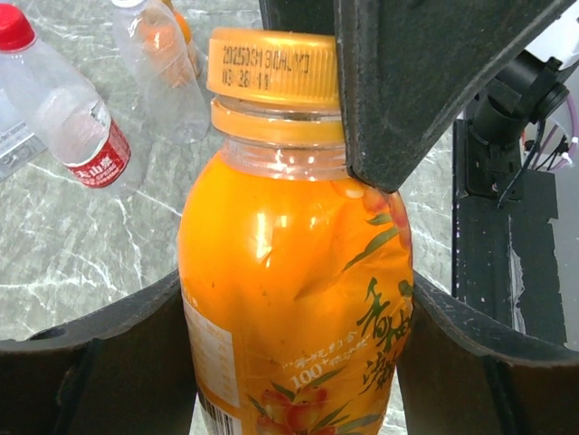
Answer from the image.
- does the tool need to go right to center on the red cap at (3, 24)
Yes or no?
- No
- Please report the left/right offset of the orange cap at (271, 67) from the gripper. (Unit: centimetres)
- 0.3 cm left.
- Tell me the distance between the camera and the bottle at (296, 236). (Unit: centimetres)
- Roughly 8.1 cm.
- What distance separates the orange cap at (271, 67) from the camera, in centimetres?
- Around 7.3 cm.
- How far in front of the end effector tip, along its axis, is the red cap at (3, 24), in centimetres?
- Estimated 19.8 cm.
